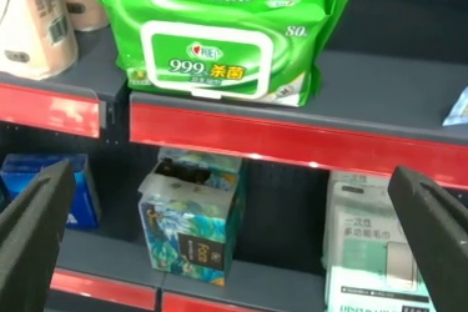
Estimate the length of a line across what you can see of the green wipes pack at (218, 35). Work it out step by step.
Physical size ≈ 18.6 cm
Opposite edges: (112, 29), (324, 42)
Size in the image = √((324 - 112)² + (42 - 29)²) = 212 px
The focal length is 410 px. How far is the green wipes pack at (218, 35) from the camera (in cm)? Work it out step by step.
Distance = focal length · physical size / size in the image = 410 · 18.6 / 212 = 36.0 cm
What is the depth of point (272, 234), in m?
0.78
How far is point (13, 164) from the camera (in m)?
0.69
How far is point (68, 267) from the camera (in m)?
0.71
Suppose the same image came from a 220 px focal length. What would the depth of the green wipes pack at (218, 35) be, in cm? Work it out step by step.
Distance = focal length · physical size / size in the image = 220 · 18.6 / 212 = 19.3 cm
